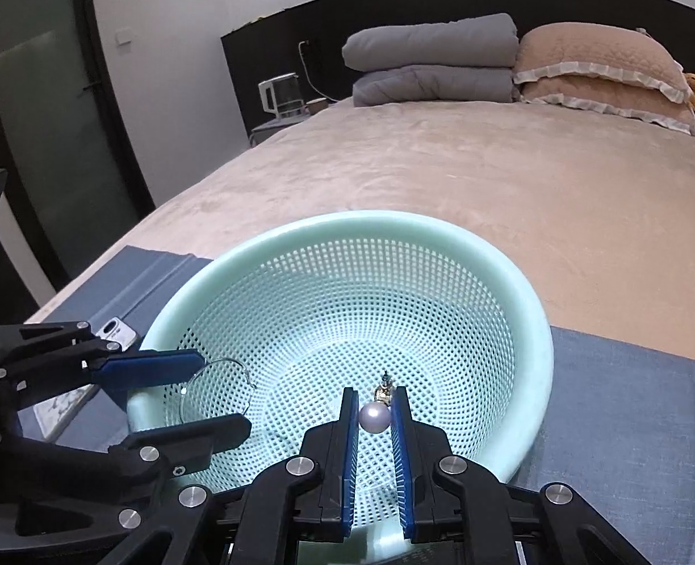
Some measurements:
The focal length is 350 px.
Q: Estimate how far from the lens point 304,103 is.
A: Its depth is about 1615 mm.
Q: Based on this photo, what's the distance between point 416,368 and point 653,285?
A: Just about 236 mm.
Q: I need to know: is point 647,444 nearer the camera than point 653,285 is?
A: yes
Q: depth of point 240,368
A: I'd say 230 mm.
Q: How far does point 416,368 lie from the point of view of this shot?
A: Maybe 217 mm.
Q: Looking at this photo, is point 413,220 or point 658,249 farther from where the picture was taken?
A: My answer is point 658,249.
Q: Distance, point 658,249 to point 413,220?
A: Just about 289 mm.
